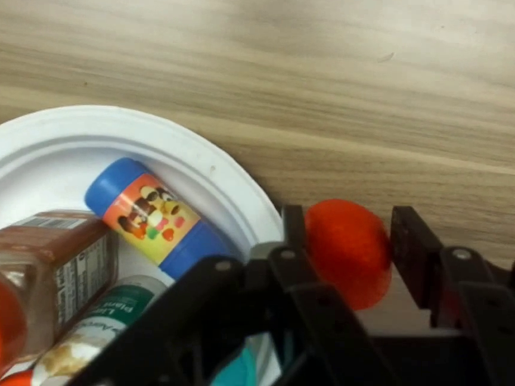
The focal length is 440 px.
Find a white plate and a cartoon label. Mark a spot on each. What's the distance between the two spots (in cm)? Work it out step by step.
White plate: at (22, 172), depth ≈ 23.4 cm
Cartoon label: at (147, 215), depth ≈ 21.0 cm
Difference across the image ≈ 7.6 cm
Depth difference = 23.4 − 21.0 = 2.4 cm
Total distance = √(difference across the image² + depth difference²) = √(7.6² + 2.4²) = 8.0 cm
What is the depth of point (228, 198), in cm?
22.3
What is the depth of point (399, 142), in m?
0.234
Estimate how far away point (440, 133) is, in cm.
23.2
